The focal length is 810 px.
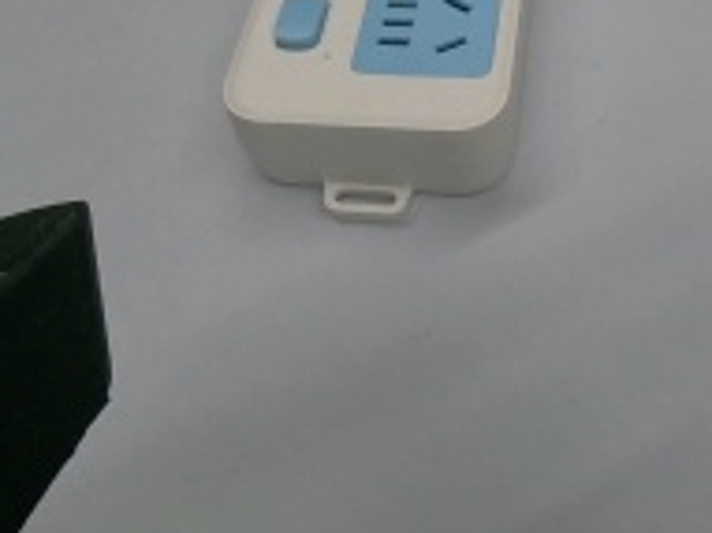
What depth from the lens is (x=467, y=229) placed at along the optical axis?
0.201m

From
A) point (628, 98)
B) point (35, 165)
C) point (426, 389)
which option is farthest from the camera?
point (35, 165)

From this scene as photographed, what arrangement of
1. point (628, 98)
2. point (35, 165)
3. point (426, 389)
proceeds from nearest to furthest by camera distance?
point (426, 389), point (628, 98), point (35, 165)

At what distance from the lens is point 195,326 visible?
20.3 cm

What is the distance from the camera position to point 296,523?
0.175 metres

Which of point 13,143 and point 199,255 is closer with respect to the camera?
point 199,255

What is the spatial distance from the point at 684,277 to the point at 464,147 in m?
0.060

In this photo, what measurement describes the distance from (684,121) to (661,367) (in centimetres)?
7.0

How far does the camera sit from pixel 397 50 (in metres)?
0.195

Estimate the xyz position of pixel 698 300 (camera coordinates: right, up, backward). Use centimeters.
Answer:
(7.9, -0.8, -17.9)

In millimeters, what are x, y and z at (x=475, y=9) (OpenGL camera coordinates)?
(30, 64, -196)

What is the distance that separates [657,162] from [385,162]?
0.228 feet

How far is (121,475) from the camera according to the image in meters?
0.189

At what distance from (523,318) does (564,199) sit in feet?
0.113

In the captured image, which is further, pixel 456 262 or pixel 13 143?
pixel 13 143

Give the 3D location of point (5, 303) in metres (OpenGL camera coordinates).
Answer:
(-0.032, -0.003, -0.078)

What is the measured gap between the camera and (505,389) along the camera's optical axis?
17.9 centimetres

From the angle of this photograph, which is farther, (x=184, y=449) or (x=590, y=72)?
(x=590, y=72)

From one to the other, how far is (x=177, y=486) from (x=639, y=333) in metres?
0.108

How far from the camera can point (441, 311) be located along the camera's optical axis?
0.192 m

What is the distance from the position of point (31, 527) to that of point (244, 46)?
122 mm

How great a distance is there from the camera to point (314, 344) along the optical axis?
0.194 m

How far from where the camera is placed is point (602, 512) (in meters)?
0.163
